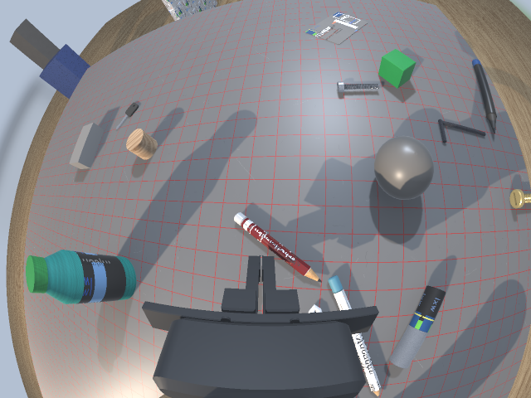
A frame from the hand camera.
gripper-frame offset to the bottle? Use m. Left 0.148 m / down 0.007 m / back 0.033 m.
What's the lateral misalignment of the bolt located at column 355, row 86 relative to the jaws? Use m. Right 0.092 m.
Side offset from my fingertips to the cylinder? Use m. Left 0.131 m.
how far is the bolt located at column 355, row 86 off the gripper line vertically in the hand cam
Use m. Up 0.133 m.
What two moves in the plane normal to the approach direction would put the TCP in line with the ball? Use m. Right 0.091 m / up 0.074 m.
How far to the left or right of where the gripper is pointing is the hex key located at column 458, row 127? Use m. Right 0.198 m.
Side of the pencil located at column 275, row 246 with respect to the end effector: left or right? Right.
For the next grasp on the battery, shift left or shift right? Right.
